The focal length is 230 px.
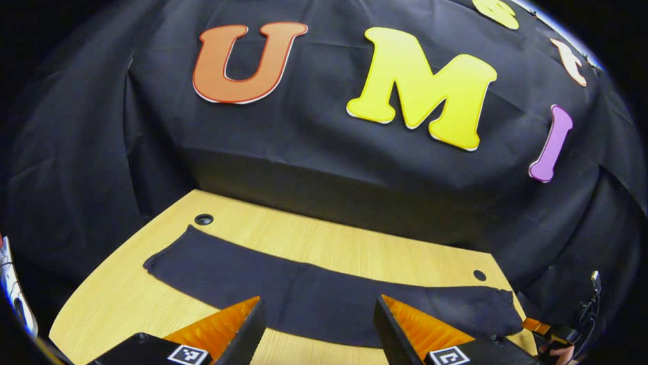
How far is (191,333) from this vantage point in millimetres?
74

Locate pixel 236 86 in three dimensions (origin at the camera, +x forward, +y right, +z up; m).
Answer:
(0.502, -0.224, 0.290)

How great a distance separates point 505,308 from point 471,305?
147 mm

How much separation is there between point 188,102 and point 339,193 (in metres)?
0.526

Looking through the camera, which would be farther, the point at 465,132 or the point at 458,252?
the point at 458,252

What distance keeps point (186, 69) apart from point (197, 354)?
0.713 m

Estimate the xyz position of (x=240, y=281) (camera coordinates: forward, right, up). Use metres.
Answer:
(0.379, -0.167, -0.217)

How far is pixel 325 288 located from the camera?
1.343ft

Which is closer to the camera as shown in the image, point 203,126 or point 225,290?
point 225,290

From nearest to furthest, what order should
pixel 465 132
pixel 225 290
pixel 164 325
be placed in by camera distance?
pixel 164 325, pixel 225 290, pixel 465 132

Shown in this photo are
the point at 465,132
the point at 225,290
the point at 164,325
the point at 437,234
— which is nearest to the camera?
the point at 164,325

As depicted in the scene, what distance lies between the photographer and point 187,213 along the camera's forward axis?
554mm

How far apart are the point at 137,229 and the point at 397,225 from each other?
929mm

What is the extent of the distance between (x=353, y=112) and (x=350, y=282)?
442 mm

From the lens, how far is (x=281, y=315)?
321mm

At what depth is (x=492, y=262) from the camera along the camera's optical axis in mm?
609

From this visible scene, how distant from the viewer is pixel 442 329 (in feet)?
0.264

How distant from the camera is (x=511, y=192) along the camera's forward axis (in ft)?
1.671

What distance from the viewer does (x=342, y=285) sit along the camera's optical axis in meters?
0.427

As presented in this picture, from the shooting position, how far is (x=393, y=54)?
0.431 metres

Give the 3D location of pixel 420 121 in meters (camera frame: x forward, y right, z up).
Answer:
(0.482, 0.226, 0.173)

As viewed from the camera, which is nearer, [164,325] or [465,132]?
[164,325]

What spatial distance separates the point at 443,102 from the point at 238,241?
62.7 centimetres
